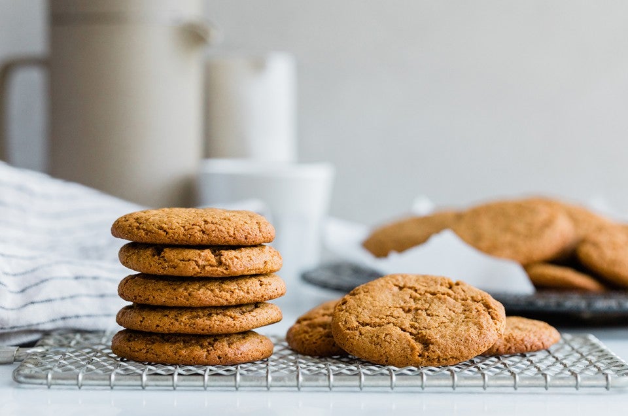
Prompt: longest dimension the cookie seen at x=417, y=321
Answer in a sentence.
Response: The longest visible dimension of the cookie seen at x=417, y=321 is 7.2 cm.

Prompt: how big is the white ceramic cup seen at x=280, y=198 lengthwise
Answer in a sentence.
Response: In real life, the white ceramic cup seen at x=280, y=198 is about 8.4 cm long.

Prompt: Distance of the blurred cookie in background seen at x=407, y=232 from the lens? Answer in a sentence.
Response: From the viewpoint of this photo, the blurred cookie in background seen at x=407, y=232 is 64.6 cm away.

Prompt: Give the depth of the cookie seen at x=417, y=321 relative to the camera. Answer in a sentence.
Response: The cookie seen at x=417, y=321 appears at a camera distance of 47.2 cm.

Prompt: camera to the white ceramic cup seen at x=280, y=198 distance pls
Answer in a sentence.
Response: The depth of the white ceramic cup seen at x=280, y=198 is 69.4 cm.

